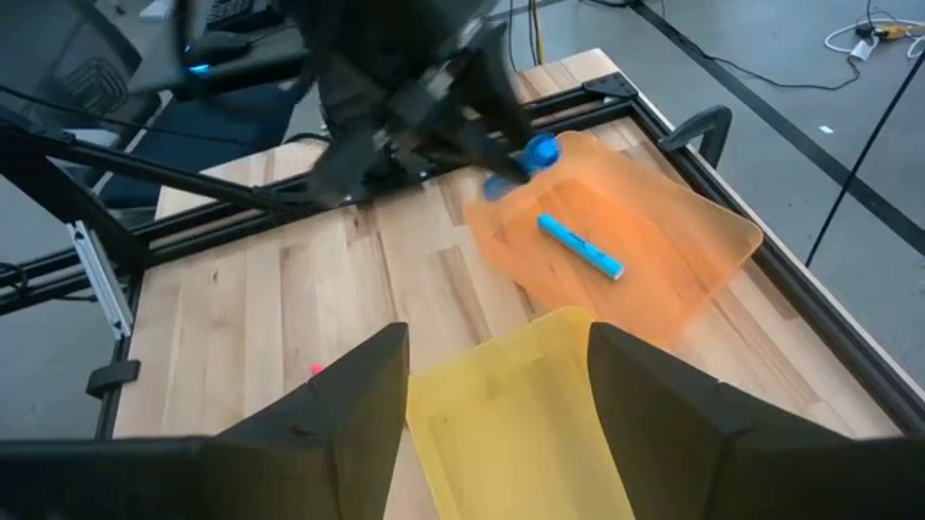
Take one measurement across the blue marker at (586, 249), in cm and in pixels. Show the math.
Physical span ≈ 11.8 cm
Edges: (540, 217), (621, 275)
Apparent span = sqrt((621 - 540)^2 + (275 - 217)^2) = 100 px
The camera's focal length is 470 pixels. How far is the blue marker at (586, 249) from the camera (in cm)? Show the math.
Distance from the camera = focal length * physical span / apparent span = 470 * 11.8 / 100 = 55.5 cm
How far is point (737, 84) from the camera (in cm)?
194.4
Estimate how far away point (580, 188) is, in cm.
60.2
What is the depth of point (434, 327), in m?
0.52
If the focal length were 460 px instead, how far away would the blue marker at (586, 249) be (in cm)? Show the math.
Distance from the camera = focal length * physical span / apparent span = 460 * 11.8 / 100 = 54.3 cm
